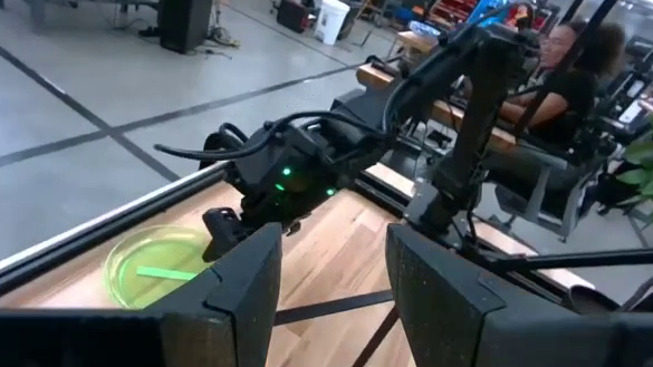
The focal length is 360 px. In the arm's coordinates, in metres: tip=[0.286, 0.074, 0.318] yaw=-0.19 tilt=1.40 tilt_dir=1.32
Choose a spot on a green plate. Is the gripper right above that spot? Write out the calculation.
Green plate: at (153, 262)
Where the gripper would land: below the image
Error right in the image ≈ -0.118 m
Error up in the image ≈ 0.271 m
Image right, in the arm's axes = (cos(yaw), sin(yaw)) = (cos(-0.19), sin(-0.19)) = (0.982, -0.189)
Image up, in the arm's axes = (-sin(yaw), cos(yaw)) = (0.189, 0.982)
Move = error right × image right + error up × image up = -0.118 × (0.982, -0.189) + 0.271 × (0.189, 0.982) = (-0.065, 0.288) m
Goal = tip + move = (0.286, 0.074) + (-0.065, 0.288) = (0.221, 0.362) m
Distance to move = √((-0.065)² + 0.288²) = 0.295 m
Lined up (within 0.02 m)? 0.295 ≥ 0.02, so no
